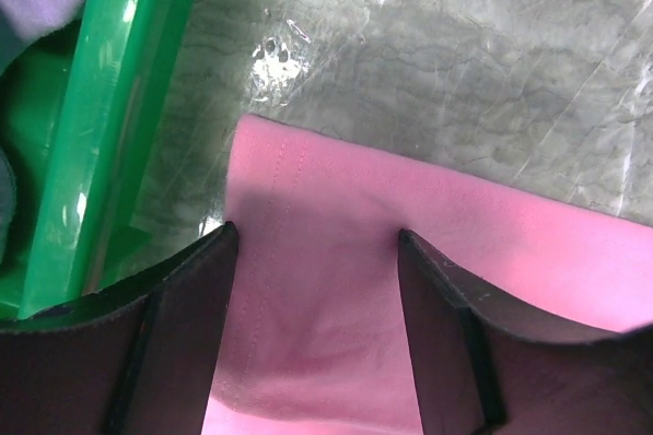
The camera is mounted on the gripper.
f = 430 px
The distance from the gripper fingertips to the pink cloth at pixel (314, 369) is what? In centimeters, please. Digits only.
4.8
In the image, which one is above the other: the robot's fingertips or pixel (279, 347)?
the robot's fingertips
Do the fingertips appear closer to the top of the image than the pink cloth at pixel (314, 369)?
yes
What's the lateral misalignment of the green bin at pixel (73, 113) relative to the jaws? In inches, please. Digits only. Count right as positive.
-1.8
